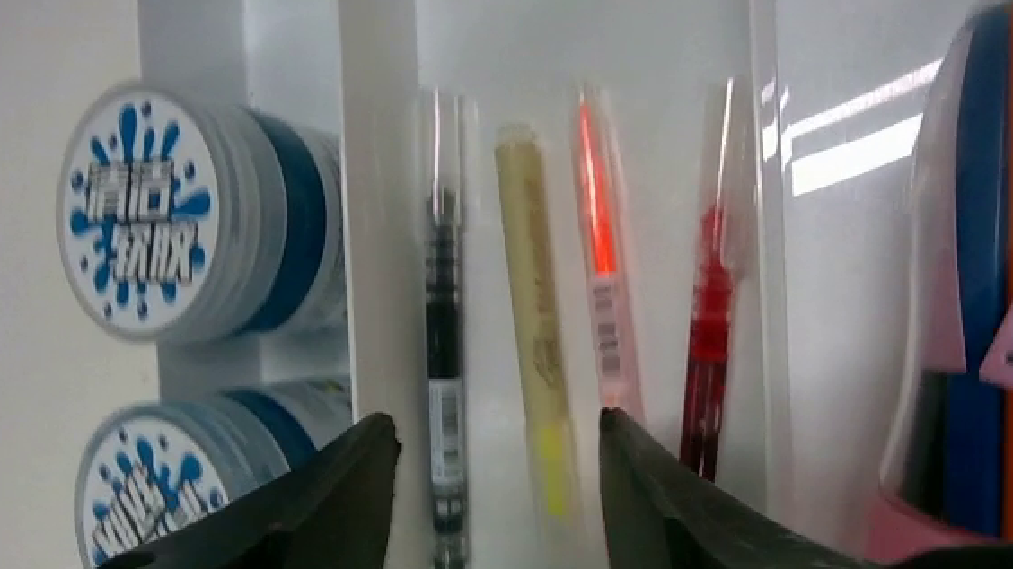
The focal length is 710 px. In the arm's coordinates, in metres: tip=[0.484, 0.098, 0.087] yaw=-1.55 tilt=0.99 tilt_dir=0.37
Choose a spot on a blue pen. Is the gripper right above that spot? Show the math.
Blue pen: at (972, 444)
Spot straight below the gripper: (588, 408)
Gap right in the image ≈ 0.086 m
Gap up in the image ≈ -0.003 m
Image right, in the arm's axes = (cos(yaw), sin(yaw)) = (cos(-1.55), sin(-1.55)) = (0.021, -1.000)
Image up, in the arm's axes = (-sin(yaw), cos(yaw)) = (1.000, 0.021)
Move = gap right × image right + gap up × image up = 0.086 × (0.021, -1.000) + (-0.003) × (1.000, 0.021) = (-0.001, -0.086) m
New position = tip + move = (0.484, 0.098) + (-0.001, -0.086) = (0.483, 0.012) m
Distance to move = √((-0.001)² + (-0.086)²) = 0.086 m
Lined up (within 0.02 m)? 0.086 ≥ 0.02, so no
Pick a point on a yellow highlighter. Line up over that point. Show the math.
Yellow highlighter: at (516, 149)
Spot straight below the gripper: (588, 408)
Gap right in the image ≈ -0.017 m
Gap up in the image ≈ 0.070 m
Image right, in the arm's axes = (cos(yaw), sin(yaw)) = (cos(-1.55), sin(-1.55)) = (0.021, -1.000)
Image up, in the arm's axes = (-sin(yaw), cos(yaw)) = (1.000, 0.021)
Move = gap right × image right + gap up × image up = -0.017 × (0.021, -1.000) + 0.070 × (1.000, 0.021) = (0.070, 0.018) m
New position = tip + move = (0.484, 0.098) + (0.070, 0.018) = (0.554, 0.116) m
Distance to move = √(0.070² + 0.018²) = 0.072 m
Lined up already (within 0.02 m)? 0.072 ≥ 0.02, so no
